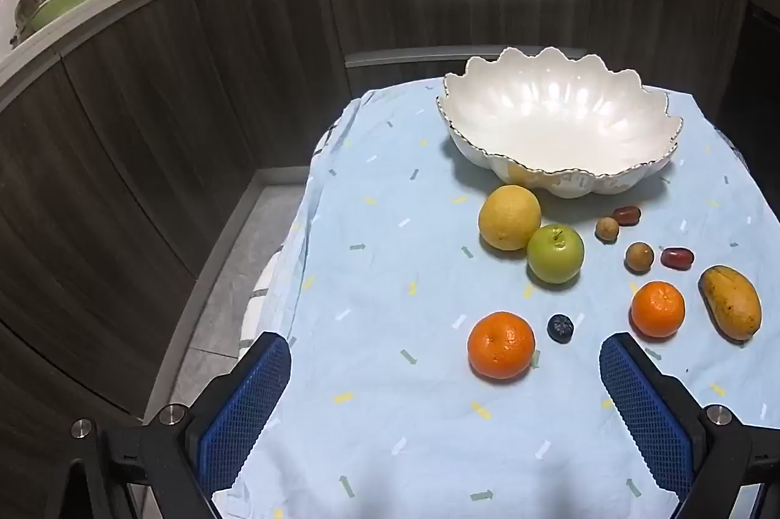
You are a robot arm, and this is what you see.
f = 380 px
For the worktop and the yellow citrus, whose distance to the camera is larger?
The yellow citrus.

What gripper opening do I need for the yellow citrus? Round it.
2 in.

From where this photo was taken, how far away is the blueberry? Round it.
11 in.

Work out how far the blue cloth at (357, 278) is from the green apple at (556, 253). Round it.
7 in.

What's the camera depth reading for the scalloped white bowl? Round it.
19 in.

